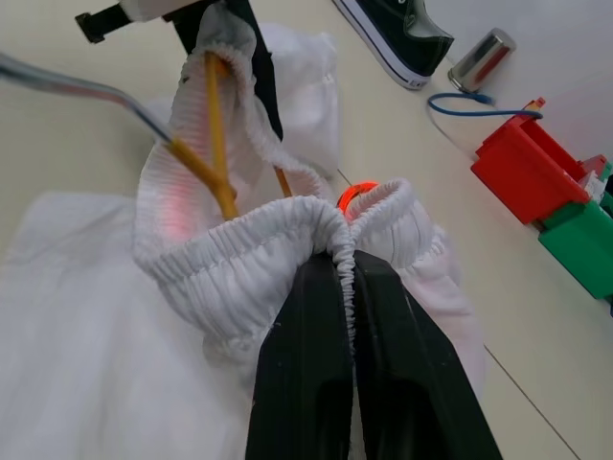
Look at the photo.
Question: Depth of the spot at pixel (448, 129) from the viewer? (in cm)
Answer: 51.2 centimetres

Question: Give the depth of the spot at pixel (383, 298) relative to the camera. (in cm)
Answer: 7.0 centimetres

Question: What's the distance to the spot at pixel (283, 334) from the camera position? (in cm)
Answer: 6.4 centimetres

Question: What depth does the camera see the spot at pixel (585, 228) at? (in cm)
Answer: 44.2 centimetres

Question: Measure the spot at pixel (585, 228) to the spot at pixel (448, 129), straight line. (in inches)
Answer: 8.0 inches

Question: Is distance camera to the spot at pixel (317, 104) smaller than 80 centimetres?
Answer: Yes

